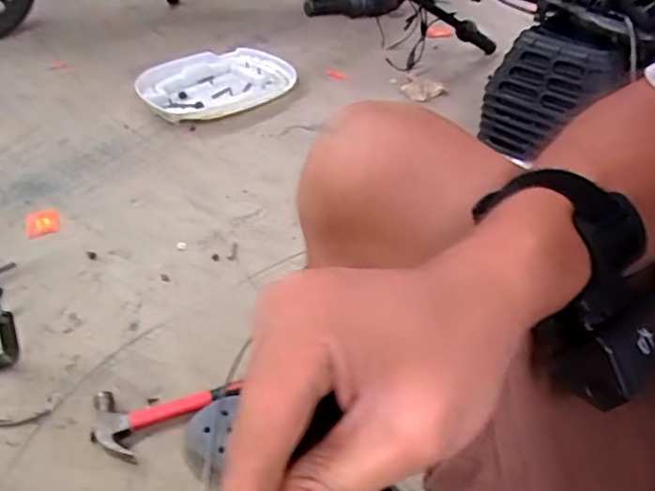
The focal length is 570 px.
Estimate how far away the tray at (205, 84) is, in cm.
137.2
